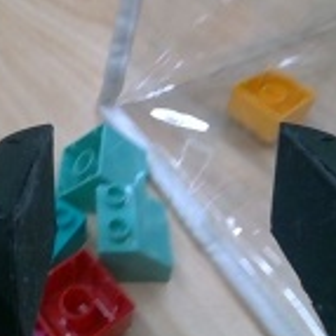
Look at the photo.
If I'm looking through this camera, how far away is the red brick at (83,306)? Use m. 0.199
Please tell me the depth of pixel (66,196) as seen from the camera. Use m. 0.228
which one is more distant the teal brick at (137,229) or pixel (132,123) pixel (132,123)
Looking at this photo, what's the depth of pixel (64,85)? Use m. 0.294
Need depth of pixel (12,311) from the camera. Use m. 0.072
